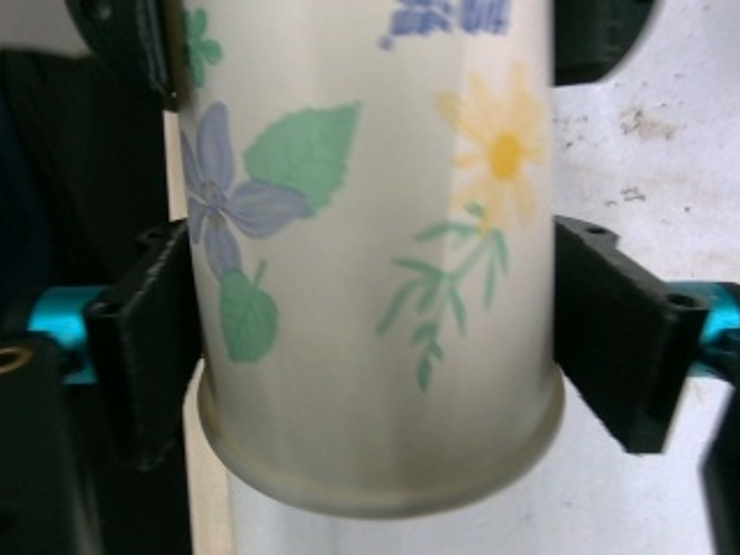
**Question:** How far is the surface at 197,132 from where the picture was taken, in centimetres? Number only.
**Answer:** 7.3

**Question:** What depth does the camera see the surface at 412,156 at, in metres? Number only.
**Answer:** 0.066

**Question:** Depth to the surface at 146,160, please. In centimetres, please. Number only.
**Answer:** 29.9

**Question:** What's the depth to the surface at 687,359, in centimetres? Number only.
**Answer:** 7.7

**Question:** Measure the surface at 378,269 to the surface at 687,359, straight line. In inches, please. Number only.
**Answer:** 1.9

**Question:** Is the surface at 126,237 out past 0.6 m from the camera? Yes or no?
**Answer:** no

